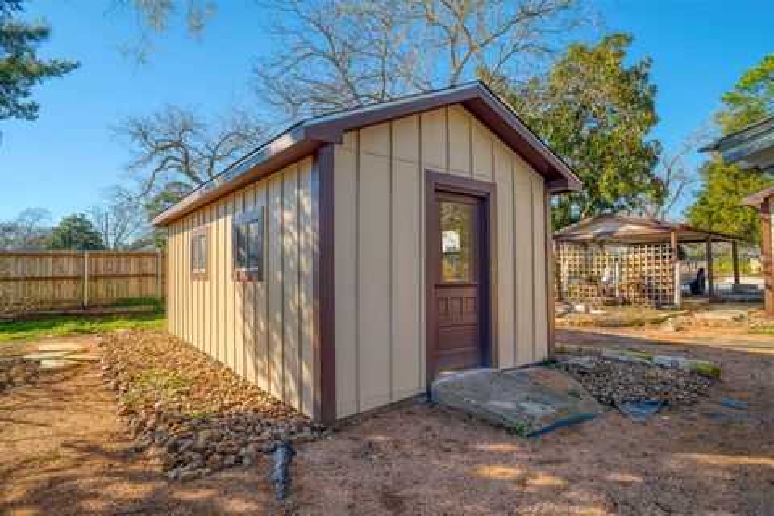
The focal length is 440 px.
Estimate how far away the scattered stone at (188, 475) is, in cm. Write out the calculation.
Edges: (178, 479), (202, 473)
Real size ≈ 17.3 cm
Size in the image = sqrt((202 - 178)^2 + (479 - 473)^2) = 25 px
Depth = focal length * real size / size in the image = 440 * 17.3 / 25 = 304.5 cm
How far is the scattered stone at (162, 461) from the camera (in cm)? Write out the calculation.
Edges: (148, 452), (175, 466)
Real size ≈ 22.9 cm
Size in the image = sqrt((175 - 148)^2 + (466 - 452)^2) = 30 px
Depth = focal length * real size / size in the image = 440 * 22.9 / 30 = 335.9 cm
